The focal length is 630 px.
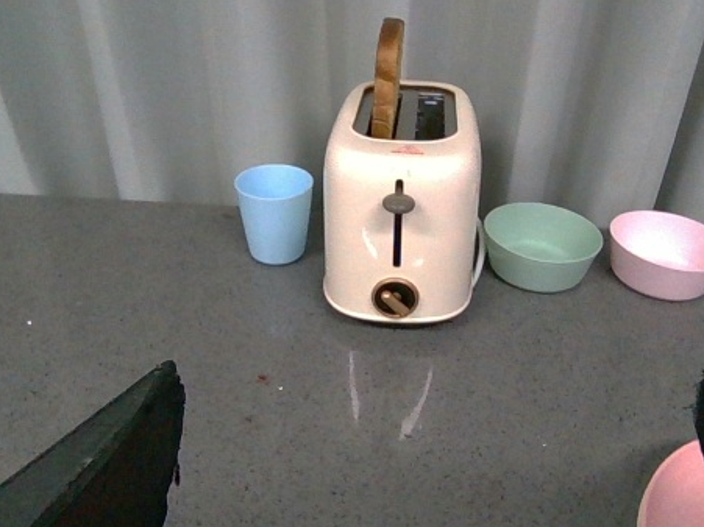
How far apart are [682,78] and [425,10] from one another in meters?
0.269

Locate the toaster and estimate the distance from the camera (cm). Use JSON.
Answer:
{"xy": [401, 206], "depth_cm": 45.2}

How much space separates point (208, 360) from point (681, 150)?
56.2 centimetres

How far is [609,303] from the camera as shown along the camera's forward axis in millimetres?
597

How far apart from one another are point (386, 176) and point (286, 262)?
210mm

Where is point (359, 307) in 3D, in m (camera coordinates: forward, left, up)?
(0.540, -0.007, -0.038)

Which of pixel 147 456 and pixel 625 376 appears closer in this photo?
pixel 147 456

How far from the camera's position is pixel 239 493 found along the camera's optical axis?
0.415 metres

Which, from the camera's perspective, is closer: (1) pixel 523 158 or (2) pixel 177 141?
(1) pixel 523 158

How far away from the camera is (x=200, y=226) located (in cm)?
72.0

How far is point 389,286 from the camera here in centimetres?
51.6

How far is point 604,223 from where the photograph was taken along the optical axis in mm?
710

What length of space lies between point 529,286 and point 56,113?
0.577m

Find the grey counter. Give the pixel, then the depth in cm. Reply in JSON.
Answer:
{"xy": [352, 495], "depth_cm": 41.3}

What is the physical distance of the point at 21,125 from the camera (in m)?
0.729

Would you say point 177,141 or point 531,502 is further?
point 177,141

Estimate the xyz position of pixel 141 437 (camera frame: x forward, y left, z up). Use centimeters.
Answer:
(8.4, 2.8, -2.3)

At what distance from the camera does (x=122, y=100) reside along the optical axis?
0.687 metres

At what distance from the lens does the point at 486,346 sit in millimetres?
542
